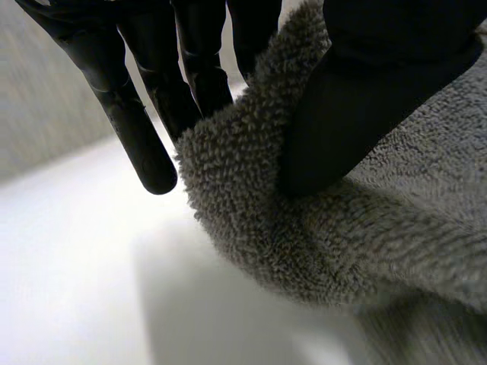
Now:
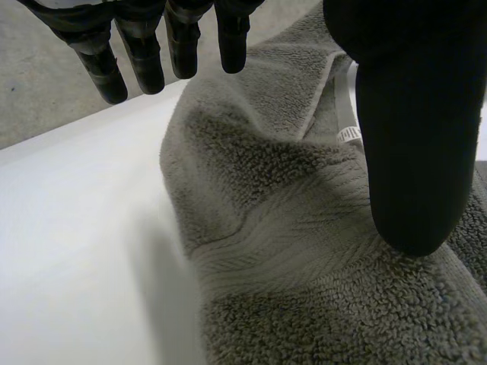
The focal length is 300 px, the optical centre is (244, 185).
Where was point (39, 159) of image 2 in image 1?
[117, 162]
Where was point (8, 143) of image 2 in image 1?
[76, 149]
